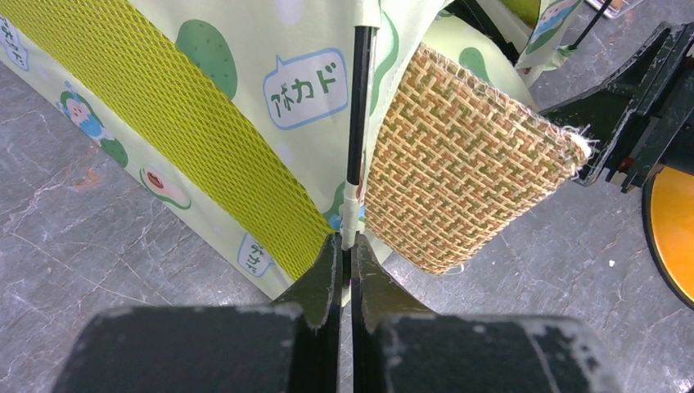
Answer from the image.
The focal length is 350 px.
Find the distance between the woven panel @ x=467, y=156 and the camera.
The woven panel @ x=467, y=156 appears at a camera distance of 15.8 cm.

Give me the range from the camera to the thin black pole @ x=358, y=107.
The thin black pole @ x=358, y=107 lies at roughly 10.5 cm from the camera.

Give the 3D distance separating pixel x=534, y=146 and pixel x=286, y=50.
Straight-line distance, pixel x=534, y=146 to pixel x=286, y=50: 10.5 cm.

Distance from pixel x=30, y=317 to pixel x=506, y=230?
Pixel x=506, y=230 and pixel x=30, y=317 are 37.8 cm apart.

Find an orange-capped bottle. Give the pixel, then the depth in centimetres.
I can't answer that: there isn't an orange-capped bottle in the photo.

